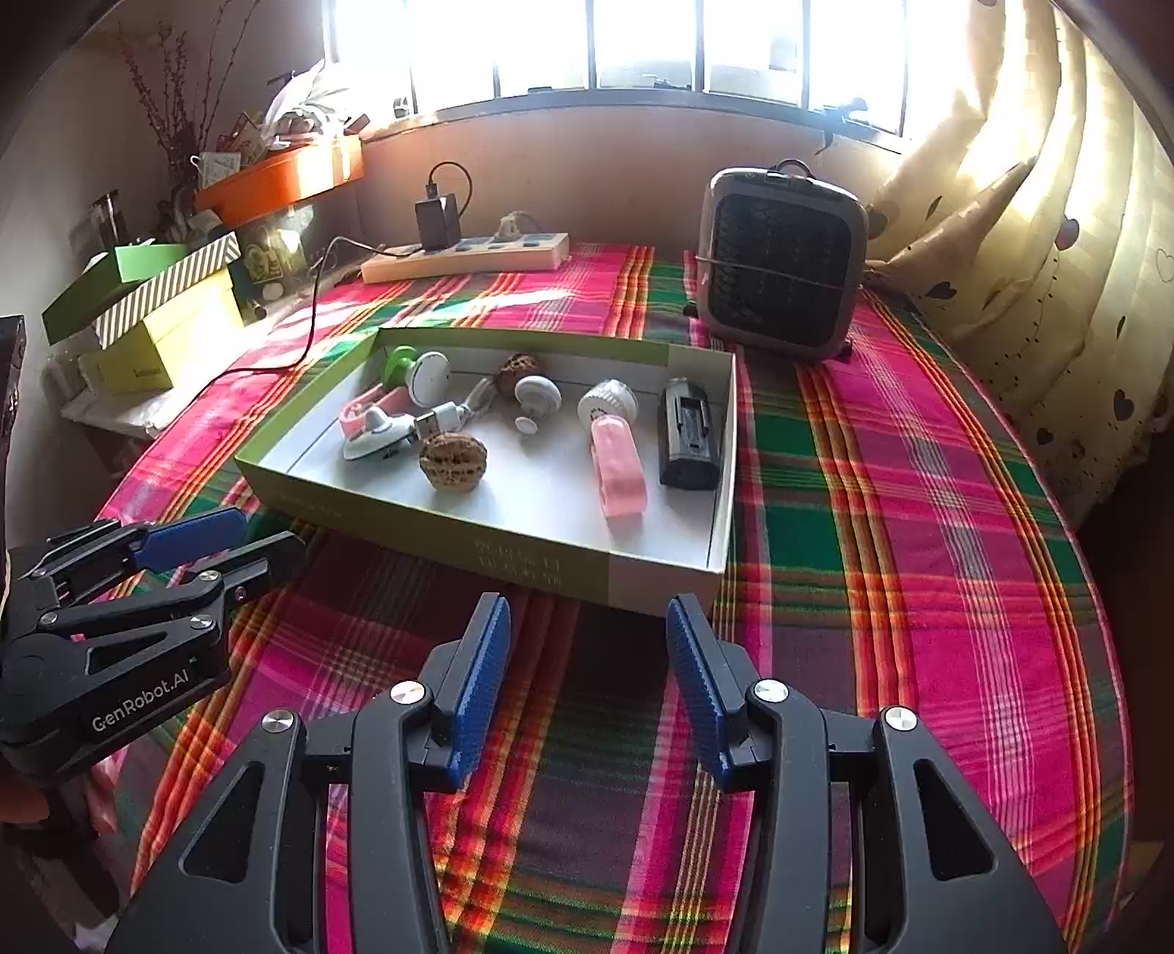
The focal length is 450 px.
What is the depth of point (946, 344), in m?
0.355
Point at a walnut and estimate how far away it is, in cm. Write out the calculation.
Location: (450, 459)
Edges: (420, 462), (486, 462)
Size in pixels = 486 − 420 = 66 px
Real size ≈ 3.1 cm
Depth = focal length × real size / size in pixels = 450 × 3.1 / 66 = 21.1 cm
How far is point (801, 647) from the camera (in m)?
0.153
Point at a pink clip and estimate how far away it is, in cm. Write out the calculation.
Location: (613, 448)
Edges: (594, 469), (640, 461)
Size in pixels = √((640 − 594)² + (469 − 461)²) = 47 px
Real size ≈ 2.0 cm
Depth = focal length × real size / size in pixels = 450 × 2.0 / 47 = 19.1 cm
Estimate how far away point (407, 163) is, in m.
0.516
